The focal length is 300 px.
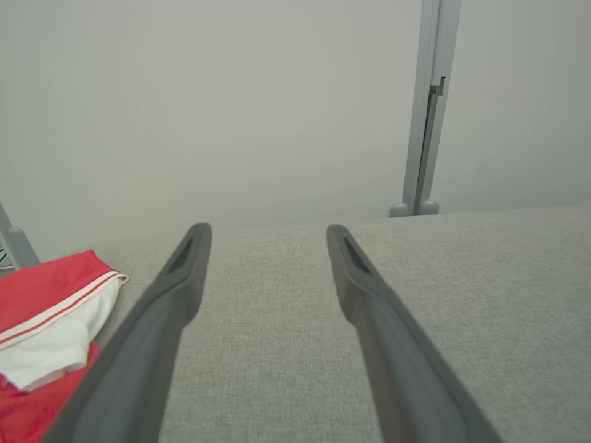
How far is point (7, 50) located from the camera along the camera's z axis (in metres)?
0.509

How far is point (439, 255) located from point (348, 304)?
25.9 cm

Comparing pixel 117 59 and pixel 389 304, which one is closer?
pixel 389 304

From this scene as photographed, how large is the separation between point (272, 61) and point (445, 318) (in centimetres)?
50.2

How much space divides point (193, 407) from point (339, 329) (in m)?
0.113

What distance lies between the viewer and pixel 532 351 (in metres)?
0.206

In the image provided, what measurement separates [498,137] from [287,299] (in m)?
0.604

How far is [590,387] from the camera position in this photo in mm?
182

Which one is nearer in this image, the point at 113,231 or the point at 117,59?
the point at 117,59

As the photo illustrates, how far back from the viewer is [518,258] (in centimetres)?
29.5

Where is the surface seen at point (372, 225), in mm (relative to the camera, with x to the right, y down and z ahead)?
(96, 5, 384)

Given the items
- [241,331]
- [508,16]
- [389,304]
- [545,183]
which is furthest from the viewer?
[545,183]

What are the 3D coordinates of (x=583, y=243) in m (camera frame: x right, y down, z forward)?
(0.292, 0.022, 0.312)

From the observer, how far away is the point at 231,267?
1.032 feet

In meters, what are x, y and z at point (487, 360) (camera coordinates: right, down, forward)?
(0.125, 0.091, 0.202)

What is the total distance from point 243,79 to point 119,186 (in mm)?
371

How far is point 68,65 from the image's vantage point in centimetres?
52.9

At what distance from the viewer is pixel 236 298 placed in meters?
0.271

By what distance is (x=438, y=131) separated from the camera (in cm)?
61.7

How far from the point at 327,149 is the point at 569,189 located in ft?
1.814

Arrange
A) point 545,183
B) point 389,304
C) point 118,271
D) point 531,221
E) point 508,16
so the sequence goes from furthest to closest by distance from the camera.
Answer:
point 545,183
point 508,16
point 531,221
point 118,271
point 389,304

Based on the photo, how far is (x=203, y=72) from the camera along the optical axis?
54.5cm

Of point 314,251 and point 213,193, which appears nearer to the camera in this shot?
point 314,251
